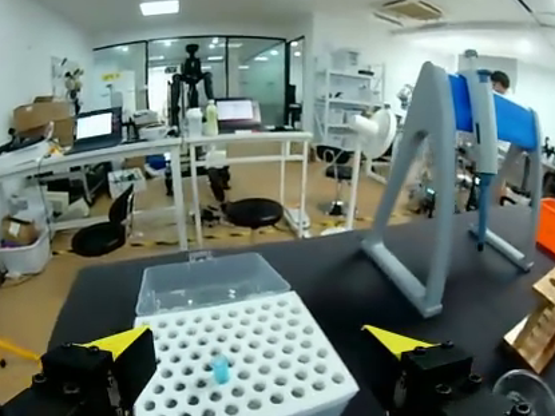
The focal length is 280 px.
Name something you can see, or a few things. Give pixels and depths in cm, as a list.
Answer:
- tip box [242,377]: 15.1 cm

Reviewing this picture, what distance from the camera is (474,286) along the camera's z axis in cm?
32.6

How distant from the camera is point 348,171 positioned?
2375 mm

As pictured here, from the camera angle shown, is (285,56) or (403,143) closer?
(403,143)

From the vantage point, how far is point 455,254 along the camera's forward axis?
16.10 inches

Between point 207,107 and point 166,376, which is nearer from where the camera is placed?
point 166,376

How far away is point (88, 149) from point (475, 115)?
176.3cm

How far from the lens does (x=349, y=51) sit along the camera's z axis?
420.8 cm

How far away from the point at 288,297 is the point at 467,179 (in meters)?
3.215

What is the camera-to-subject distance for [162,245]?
1893 mm

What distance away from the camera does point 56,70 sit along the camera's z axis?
2.726m

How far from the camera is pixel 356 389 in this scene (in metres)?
0.139

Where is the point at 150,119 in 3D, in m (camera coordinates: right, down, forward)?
(-1.779, -1.288, 3.626)

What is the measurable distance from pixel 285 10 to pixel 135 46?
9.638 ft

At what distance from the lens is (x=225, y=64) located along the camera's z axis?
5.196 m

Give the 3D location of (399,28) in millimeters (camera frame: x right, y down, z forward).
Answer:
(2340, -3384, 4213)

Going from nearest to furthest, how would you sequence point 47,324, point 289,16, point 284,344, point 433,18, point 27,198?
point 284,344 → point 47,324 → point 27,198 → point 433,18 → point 289,16

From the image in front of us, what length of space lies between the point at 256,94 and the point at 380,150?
4.564 meters
